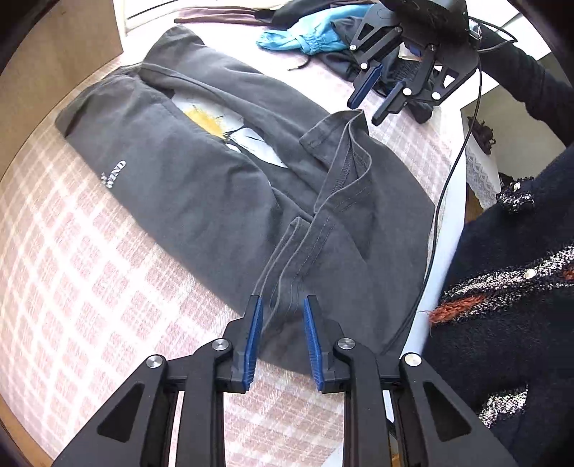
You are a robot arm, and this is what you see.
Which one is closer up, the spot at pixel (150, 234) or the spot at pixel (238, 370)?
The closer one is the spot at pixel (238, 370).

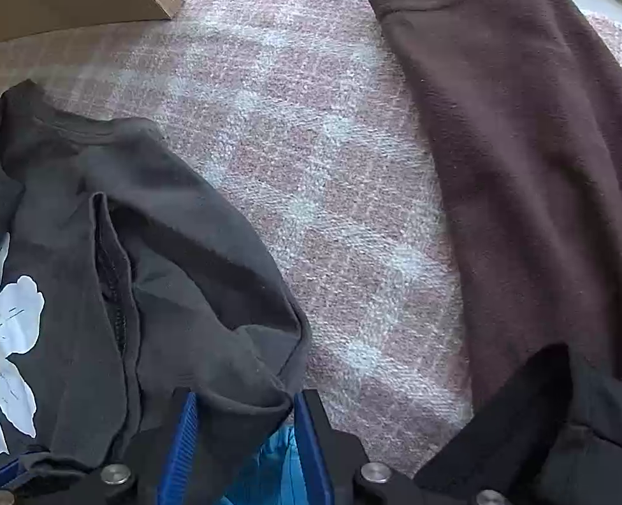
Which one is closer up, the spot at pixel (379, 363) or the spot at pixel (214, 125)?
The closer one is the spot at pixel (379, 363).

